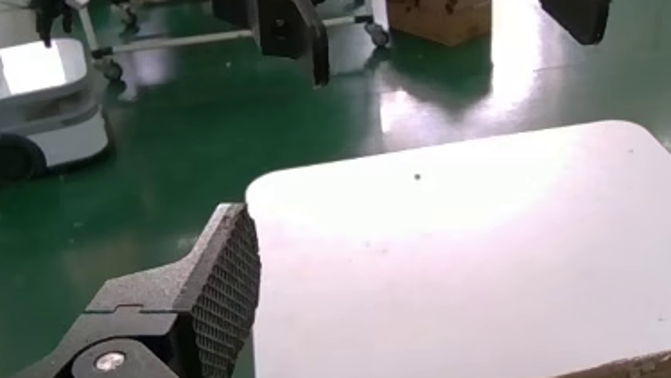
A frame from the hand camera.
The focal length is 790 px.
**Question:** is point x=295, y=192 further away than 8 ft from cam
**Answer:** No

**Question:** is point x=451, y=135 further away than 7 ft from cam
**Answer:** Yes

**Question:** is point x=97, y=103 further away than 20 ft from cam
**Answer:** No

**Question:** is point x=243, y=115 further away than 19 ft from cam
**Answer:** No

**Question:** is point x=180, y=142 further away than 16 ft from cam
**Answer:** No

